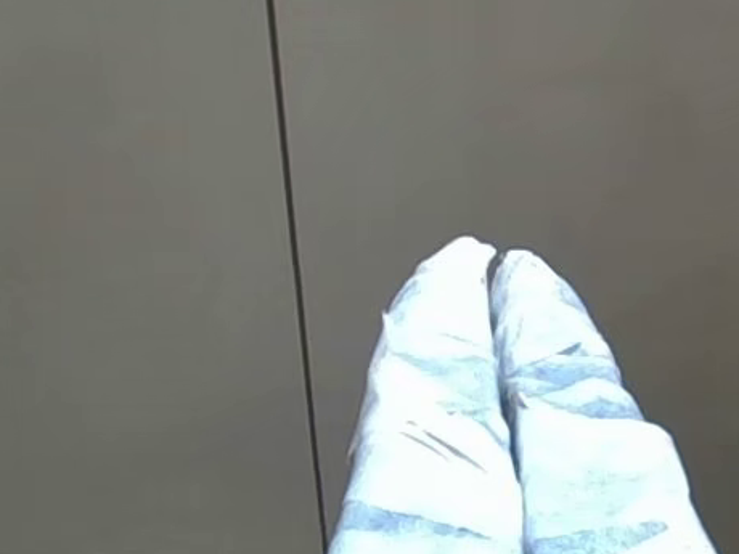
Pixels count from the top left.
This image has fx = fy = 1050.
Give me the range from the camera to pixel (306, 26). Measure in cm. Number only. 76.4
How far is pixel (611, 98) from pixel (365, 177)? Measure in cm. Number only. 20.0
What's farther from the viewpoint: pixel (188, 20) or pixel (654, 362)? pixel (654, 362)
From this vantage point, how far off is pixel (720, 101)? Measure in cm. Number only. 75.7
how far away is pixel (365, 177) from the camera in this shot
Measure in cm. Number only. 83.9
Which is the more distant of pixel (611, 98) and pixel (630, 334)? pixel (630, 334)
